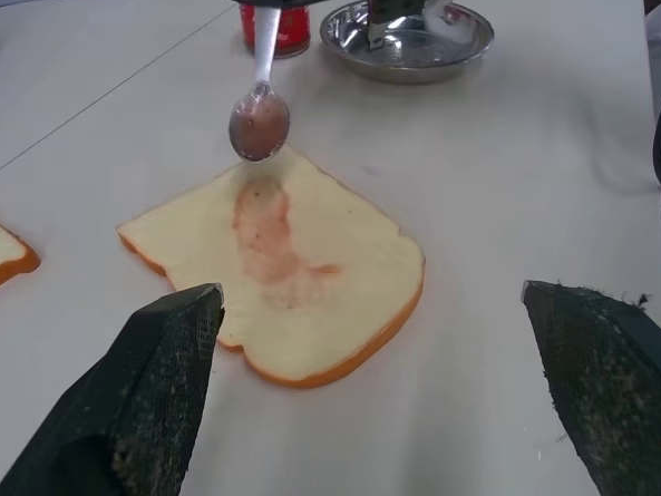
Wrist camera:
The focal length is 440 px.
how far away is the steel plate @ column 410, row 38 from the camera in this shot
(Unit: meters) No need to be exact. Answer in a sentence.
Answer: The range from the camera to the steel plate @ column 410, row 38 is 0.39 m.
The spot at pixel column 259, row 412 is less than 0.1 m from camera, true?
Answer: No.
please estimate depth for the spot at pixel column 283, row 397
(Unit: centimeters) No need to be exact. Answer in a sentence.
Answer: From the viewpoint of this photo, the spot at pixel column 283, row 397 is 18 cm away.
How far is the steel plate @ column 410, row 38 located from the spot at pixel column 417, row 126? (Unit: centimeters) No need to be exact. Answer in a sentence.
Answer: As the crow flies, the steel plate @ column 410, row 38 to the spot at pixel column 417, row 126 is 13 cm.
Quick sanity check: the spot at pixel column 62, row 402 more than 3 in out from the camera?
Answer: No.
